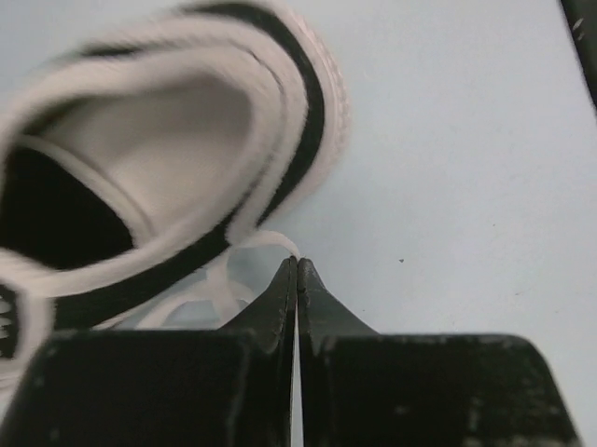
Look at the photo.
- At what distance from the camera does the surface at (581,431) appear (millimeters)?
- Looks like 200 mm.
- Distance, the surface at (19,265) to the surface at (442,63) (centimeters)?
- I'd say 15.9 cm.
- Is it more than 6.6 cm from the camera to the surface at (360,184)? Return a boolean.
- true
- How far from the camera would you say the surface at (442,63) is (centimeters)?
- It's about 14.7 cm away.
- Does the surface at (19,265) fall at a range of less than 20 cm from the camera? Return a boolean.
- true
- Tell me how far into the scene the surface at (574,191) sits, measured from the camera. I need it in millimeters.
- Maybe 161 mm.
